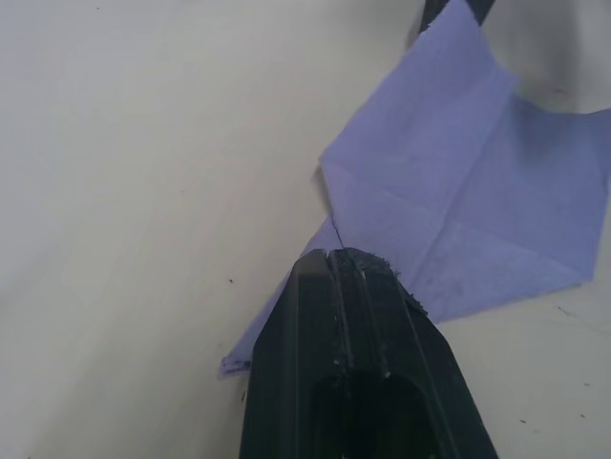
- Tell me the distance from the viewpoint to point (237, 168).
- 12.6 cm.
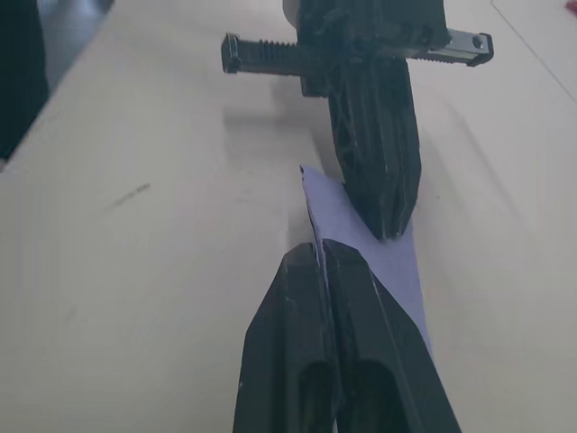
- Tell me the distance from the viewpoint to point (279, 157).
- 15.8 cm.
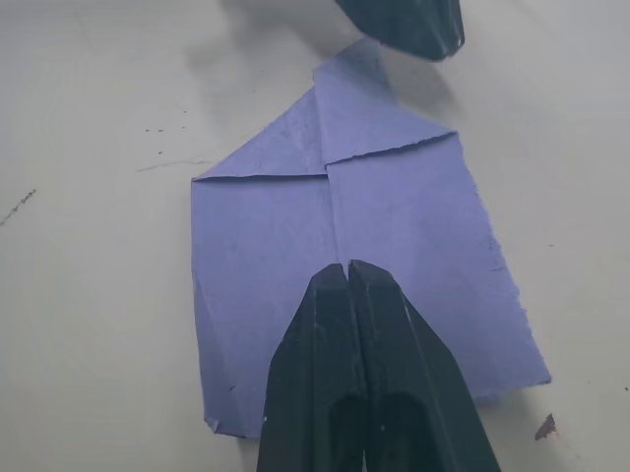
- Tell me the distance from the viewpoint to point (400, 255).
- 11.1 cm.
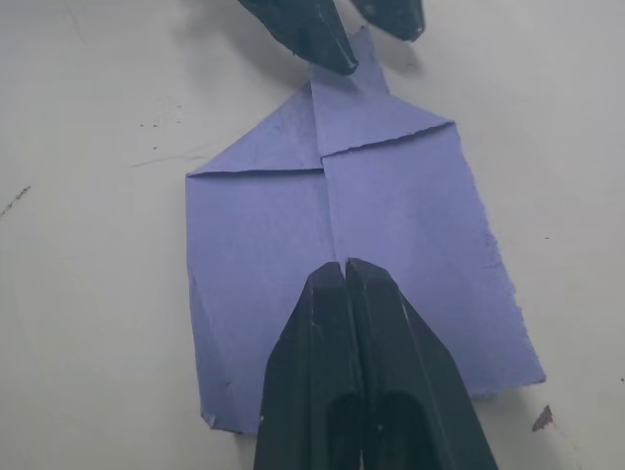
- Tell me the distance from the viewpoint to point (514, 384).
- 8.9 cm.
